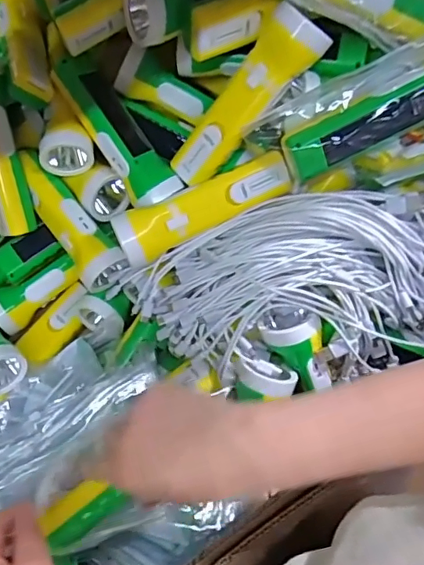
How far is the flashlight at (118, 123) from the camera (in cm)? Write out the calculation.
Edge pixels: (61, 60), (162, 200)
True span ≈ 17.4 cm
Span in pixels = √((162 - 61)² + (200 - 60)²) = 173 px
Focal length ≈ 500 px
Depth = focal length · true span / span in pixels = 500 · 17.4 / 173 = 50.3 cm
